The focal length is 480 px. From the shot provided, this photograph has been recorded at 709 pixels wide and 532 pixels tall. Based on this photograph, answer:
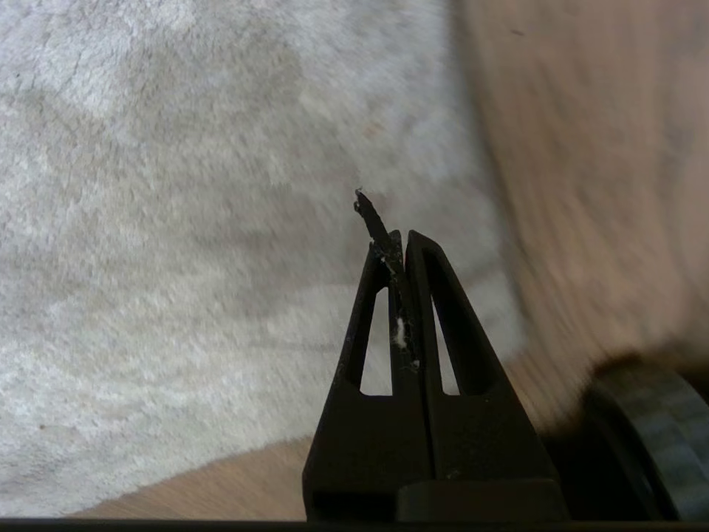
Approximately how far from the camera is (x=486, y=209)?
27.0 cm

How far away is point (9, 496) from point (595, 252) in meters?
0.488

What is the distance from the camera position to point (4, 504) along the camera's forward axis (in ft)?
1.292

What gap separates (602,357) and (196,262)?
33.4 centimetres

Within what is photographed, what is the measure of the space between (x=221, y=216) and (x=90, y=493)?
309 mm

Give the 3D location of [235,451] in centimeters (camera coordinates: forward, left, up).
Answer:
(38.3, 9.5, -14.7)

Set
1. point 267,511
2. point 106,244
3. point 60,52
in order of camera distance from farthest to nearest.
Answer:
point 267,511, point 106,244, point 60,52

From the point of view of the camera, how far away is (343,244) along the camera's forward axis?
0.265 m

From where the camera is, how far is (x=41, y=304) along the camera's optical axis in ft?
0.875

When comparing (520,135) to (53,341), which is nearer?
(520,135)

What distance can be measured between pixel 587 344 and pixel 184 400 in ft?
1.028

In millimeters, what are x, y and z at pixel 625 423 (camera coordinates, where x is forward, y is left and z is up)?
(331, -190, -110)

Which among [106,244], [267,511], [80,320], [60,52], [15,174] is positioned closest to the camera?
[60,52]

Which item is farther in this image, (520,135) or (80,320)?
(80,320)

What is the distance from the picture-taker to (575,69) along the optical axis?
237 mm

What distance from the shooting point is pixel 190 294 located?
27.6 cm

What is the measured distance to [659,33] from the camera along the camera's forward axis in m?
0.231

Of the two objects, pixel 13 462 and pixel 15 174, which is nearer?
pixel 15 174

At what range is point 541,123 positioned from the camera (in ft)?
0.828

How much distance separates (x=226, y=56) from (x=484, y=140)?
0.439 ft

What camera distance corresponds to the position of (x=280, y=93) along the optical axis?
210mm

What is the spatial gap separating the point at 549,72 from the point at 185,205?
0.192m

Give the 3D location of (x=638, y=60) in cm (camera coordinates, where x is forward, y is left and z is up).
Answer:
(23.8, -14.3, 10.3)
